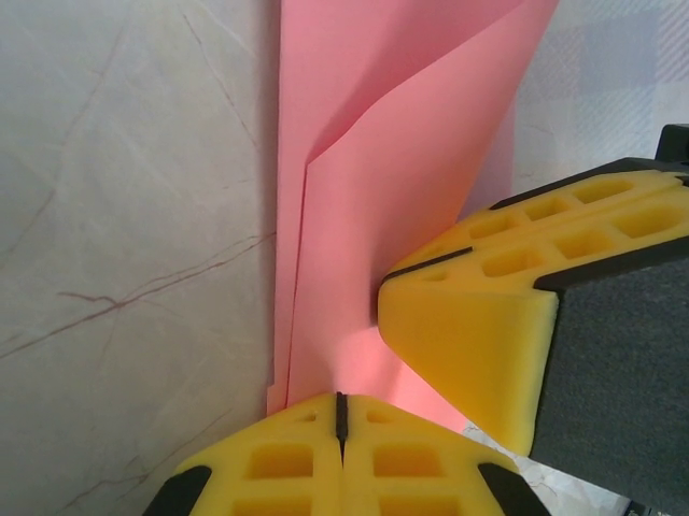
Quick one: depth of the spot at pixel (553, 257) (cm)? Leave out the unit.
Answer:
7.6
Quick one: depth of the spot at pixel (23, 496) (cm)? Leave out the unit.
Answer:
5.7
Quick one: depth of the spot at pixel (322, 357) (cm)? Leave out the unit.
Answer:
9.0
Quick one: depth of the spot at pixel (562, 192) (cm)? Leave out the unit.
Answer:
10.0
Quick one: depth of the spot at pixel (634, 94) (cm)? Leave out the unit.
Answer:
22.1
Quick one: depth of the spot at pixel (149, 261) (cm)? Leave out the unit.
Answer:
6.5
